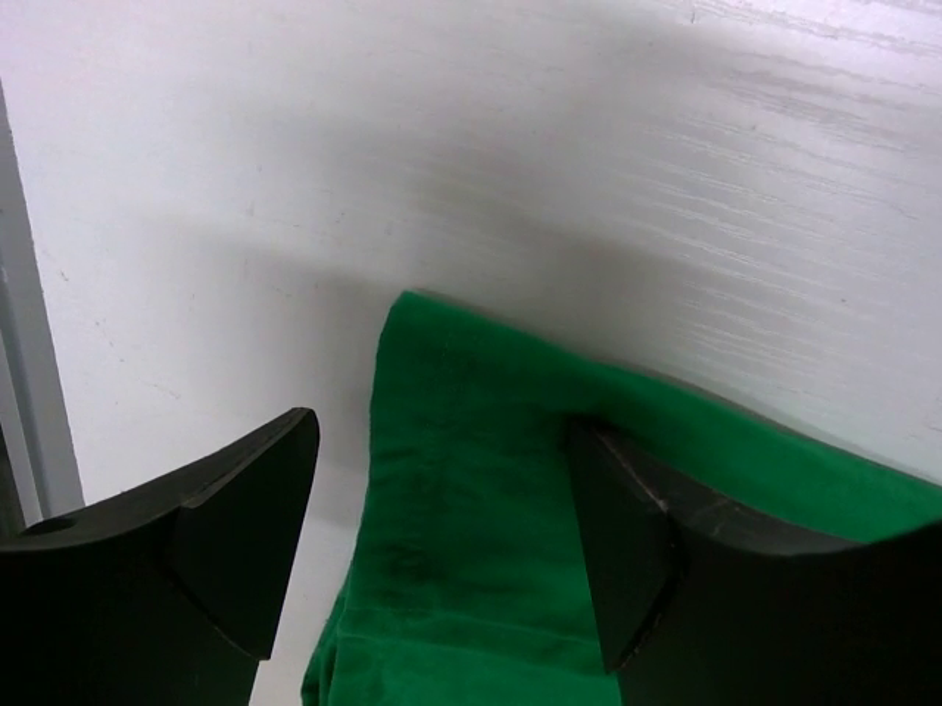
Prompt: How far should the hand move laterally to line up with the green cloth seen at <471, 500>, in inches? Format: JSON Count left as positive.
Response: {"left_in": -0.3}

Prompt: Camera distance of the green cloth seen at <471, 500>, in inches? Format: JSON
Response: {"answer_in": 6.5}

